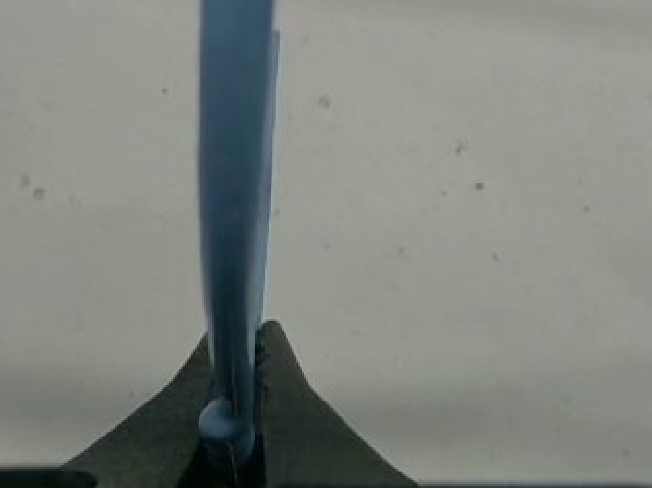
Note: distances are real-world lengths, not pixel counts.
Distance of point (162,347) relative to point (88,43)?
About 19.4 centimeters.
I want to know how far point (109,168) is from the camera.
I'd estimate 42.6 centimeters.
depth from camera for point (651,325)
Estimated at 46.0 centimeters.
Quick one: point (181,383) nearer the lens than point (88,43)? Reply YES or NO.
YES.
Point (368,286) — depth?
43.2 centimeters or so.
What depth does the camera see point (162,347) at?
It's 39.5 centimeters away.
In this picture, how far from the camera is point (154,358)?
Depth: 39.2 centimeters.
